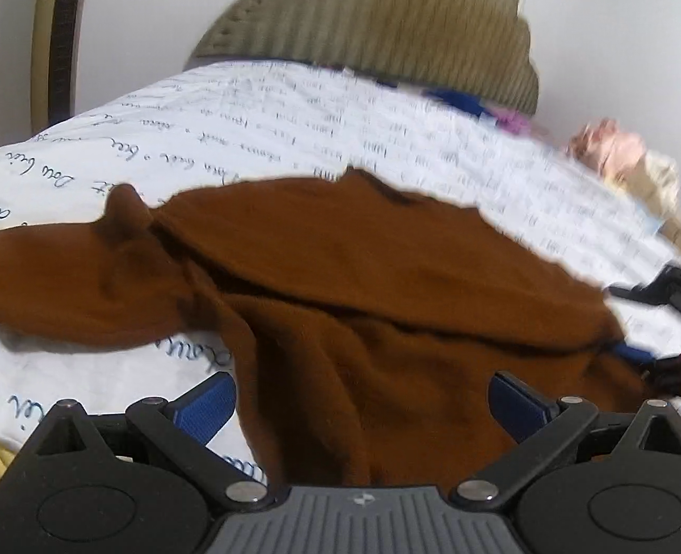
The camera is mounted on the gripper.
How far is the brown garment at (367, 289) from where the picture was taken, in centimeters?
27.8 cm

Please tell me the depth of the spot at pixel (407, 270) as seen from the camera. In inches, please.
12.4 in

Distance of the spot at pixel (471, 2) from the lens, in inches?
55.9 in

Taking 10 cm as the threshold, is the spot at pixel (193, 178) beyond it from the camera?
yes

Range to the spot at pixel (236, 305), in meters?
0.212 m

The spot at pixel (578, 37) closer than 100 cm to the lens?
no

